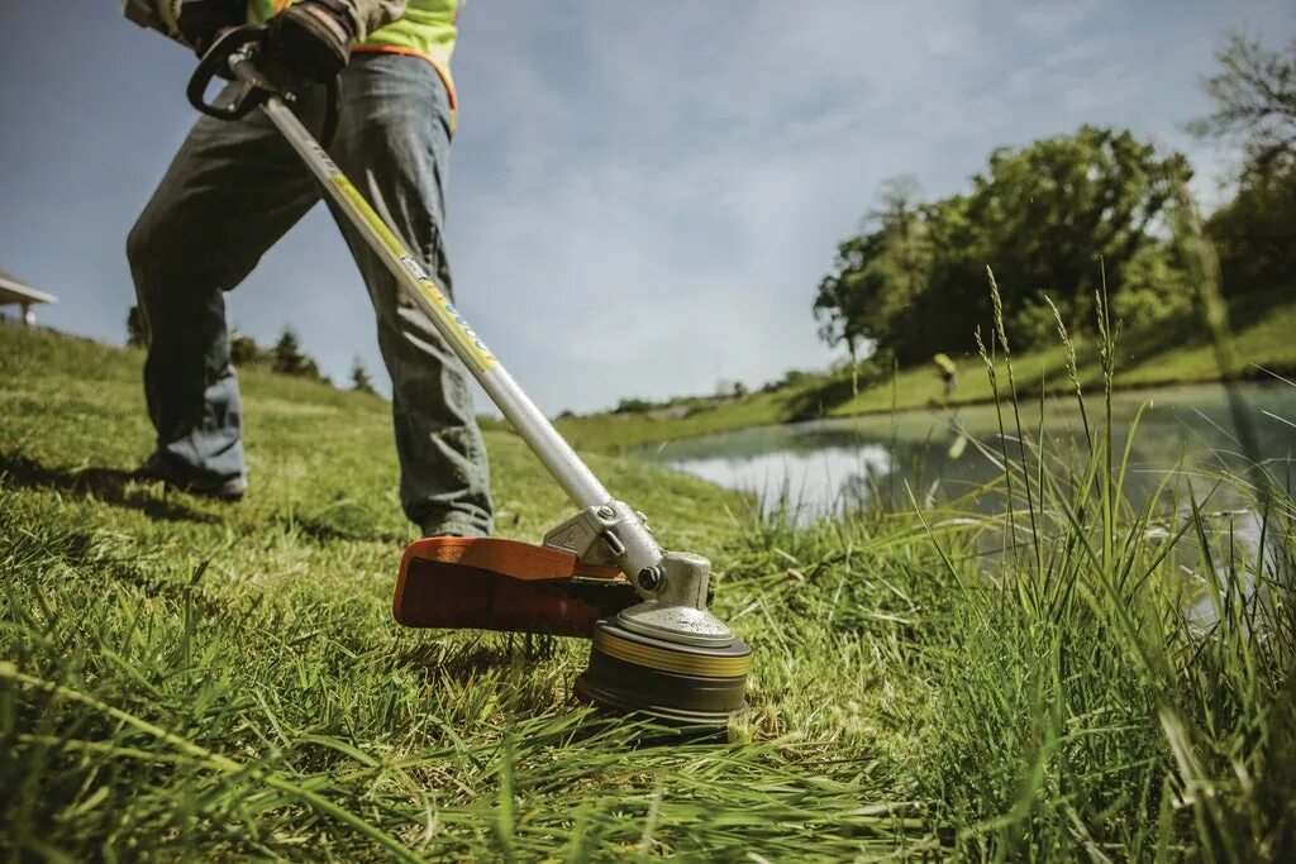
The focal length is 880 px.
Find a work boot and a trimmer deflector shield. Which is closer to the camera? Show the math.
Work boot: pixel (190, 480), depth ≈ 143.2 cm
Trimmer deflector shield: pixel (503, 587), depth ≈ 80.6 cm
Comparison: 80.6 < 143.2
Closer: trimmer deflector shield
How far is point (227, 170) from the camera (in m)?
1.305
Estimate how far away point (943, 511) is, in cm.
120.8
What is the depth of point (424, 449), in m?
1.256
